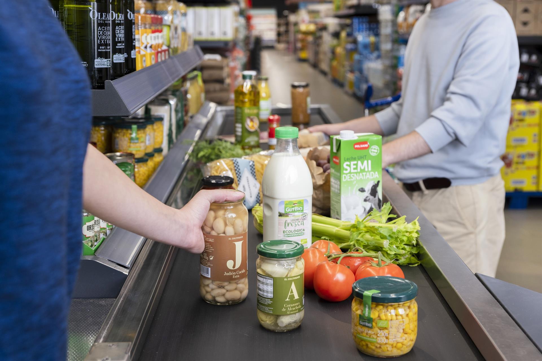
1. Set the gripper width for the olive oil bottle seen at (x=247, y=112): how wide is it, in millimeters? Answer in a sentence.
The estimated width of the olive oil bottle seen at (x=247, y=112) is 76 mm.
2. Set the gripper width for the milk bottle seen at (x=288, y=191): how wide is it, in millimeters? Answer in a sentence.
The estimated width of the milk bottle seen at (x=288, y=191) is 99 mm.
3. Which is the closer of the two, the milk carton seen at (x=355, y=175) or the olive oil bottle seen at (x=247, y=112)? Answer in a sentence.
Between the milk carton seen at (x=355, y=175) and the olive oil bottle seen at (x=247, y=112), the lens is nearest to the milk carton.
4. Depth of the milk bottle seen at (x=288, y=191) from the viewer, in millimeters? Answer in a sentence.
The estimated depth of the milk bottle seen at (x=288, y=191) from the camera is 1659 mm.
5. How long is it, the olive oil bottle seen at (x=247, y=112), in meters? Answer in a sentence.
At its longest, the olive oil bottle seen at (x=247, y=112) measures roughly 0.247 m.
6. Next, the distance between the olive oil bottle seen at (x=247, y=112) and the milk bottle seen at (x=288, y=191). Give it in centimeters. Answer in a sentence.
A straight line from the olive oil bottle seen at (x=247, y=112) to the milk bottle seen at (x=288, y=191) would be 98.1 cm long.
